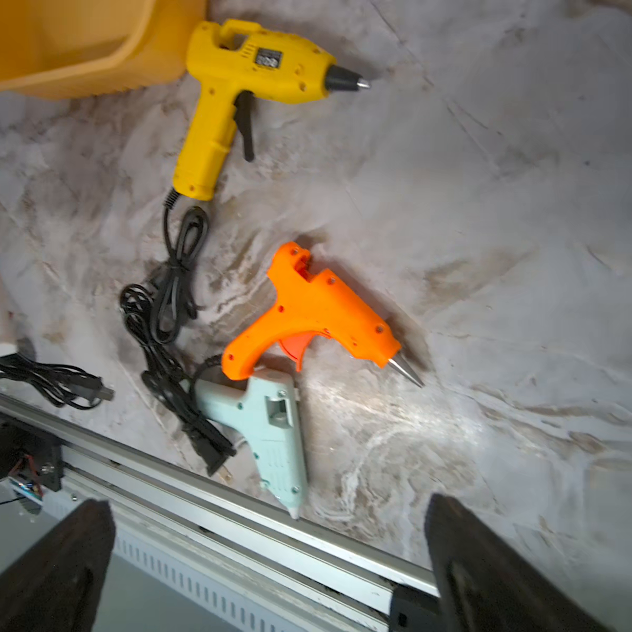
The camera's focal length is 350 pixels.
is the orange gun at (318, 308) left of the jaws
no
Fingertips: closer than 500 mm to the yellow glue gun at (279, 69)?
yes
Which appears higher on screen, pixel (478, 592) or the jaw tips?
the jaw tips
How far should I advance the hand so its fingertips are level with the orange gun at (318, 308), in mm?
about 152 mm
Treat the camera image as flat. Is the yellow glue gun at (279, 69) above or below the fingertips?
above
